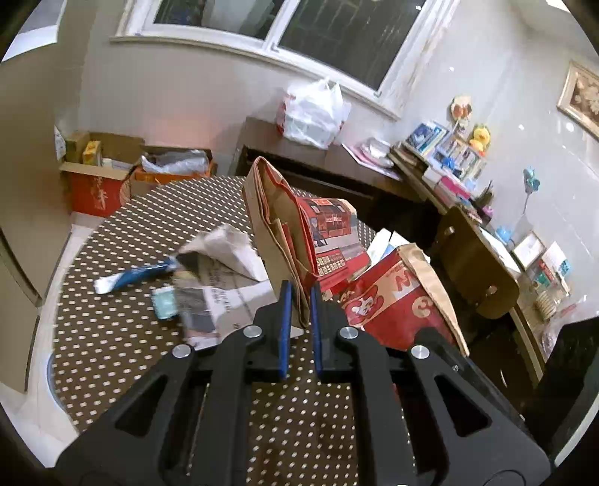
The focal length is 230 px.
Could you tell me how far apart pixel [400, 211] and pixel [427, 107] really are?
710 mm.
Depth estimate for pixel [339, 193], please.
879 mm.
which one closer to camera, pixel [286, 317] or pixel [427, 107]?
Pixel [286, 317].
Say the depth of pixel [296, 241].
143 mm.
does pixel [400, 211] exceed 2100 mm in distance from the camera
No.
